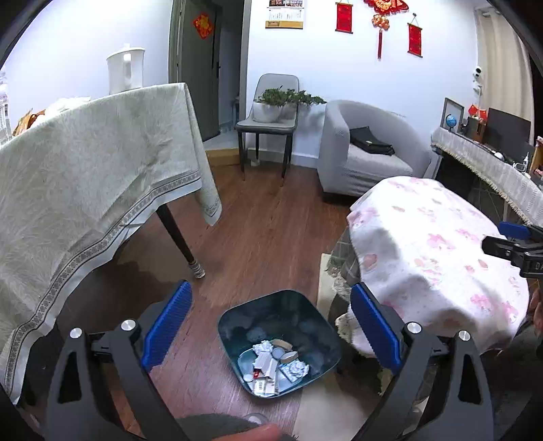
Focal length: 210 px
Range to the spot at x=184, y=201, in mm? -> ~1290 millimetres.
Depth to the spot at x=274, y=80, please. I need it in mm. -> ~1398 millimetres.
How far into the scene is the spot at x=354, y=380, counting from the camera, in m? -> ~0.499 metres.
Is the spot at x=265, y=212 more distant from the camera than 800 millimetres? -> Yes.
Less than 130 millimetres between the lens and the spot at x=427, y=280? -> No.
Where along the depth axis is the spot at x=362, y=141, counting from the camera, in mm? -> ~1227 millimetres.
